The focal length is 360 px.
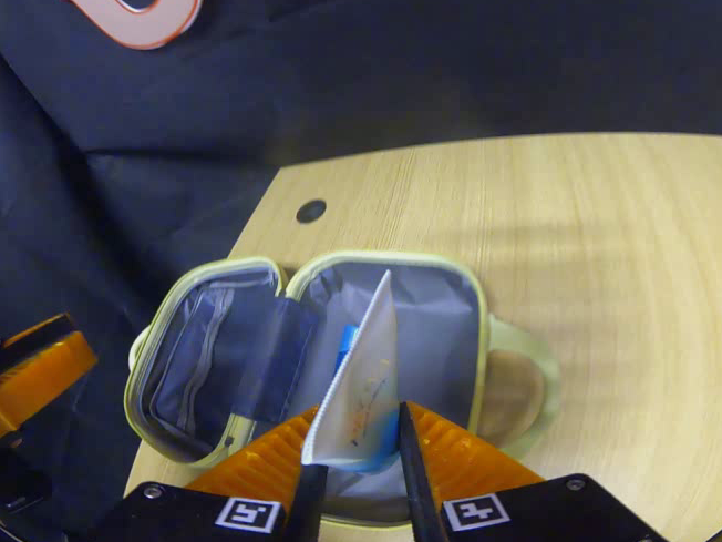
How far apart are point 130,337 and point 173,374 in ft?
1.56

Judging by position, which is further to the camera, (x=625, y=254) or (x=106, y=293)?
(x=106, y=293)

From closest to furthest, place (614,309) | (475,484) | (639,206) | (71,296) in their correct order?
1. (475,484)
2. (614,309)
3. (639,206)
4. (71,296)

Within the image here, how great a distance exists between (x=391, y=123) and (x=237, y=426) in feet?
1.60

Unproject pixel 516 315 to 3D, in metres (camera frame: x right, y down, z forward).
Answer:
(0.166, 0.055, 0.354)

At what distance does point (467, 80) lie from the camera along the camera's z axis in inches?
14.93

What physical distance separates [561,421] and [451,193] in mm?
368

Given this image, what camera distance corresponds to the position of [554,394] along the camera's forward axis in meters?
0.29

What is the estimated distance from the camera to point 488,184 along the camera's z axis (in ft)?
1.55

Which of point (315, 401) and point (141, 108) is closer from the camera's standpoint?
point (315, 401)

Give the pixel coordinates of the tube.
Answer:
(359, 388)

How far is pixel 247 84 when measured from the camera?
43.7 cm

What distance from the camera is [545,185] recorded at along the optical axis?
1.416ft

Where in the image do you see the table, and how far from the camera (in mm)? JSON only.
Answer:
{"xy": [619, 288], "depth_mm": 315}

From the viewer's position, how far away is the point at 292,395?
351mm

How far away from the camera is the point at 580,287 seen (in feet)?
1.11

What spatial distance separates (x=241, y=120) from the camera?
0.52 meters

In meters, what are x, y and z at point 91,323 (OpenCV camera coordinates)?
(-0.643, 0.151, 0.670)

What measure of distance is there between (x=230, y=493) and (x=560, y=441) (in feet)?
1.00
